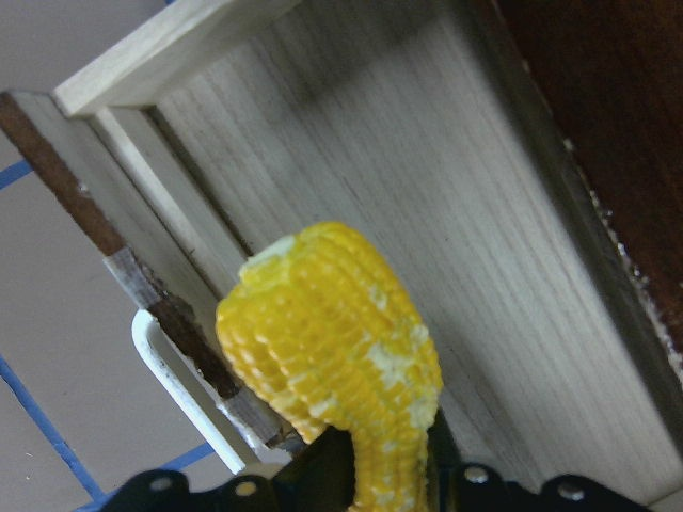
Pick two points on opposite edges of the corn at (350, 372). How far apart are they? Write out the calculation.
Physical size ≈ 4.9 cm
Edges: (291, 423), (419, 315)
Size in the image = √((419 − 291)² + (423 − 315)²) = 167 px
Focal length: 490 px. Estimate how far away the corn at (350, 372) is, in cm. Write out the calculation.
Depth = focal length × physical size ÷ size in the image = 490 × 4.9 ÷ 167 = 14.4 cm
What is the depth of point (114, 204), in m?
0.155
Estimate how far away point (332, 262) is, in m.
0.136
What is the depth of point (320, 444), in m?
0.131
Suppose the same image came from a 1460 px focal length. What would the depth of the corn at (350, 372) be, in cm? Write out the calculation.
Depth = focal length × physical size ÷ size in the image = 1460 × 4.9 ÷ 167 = 42.8 cm
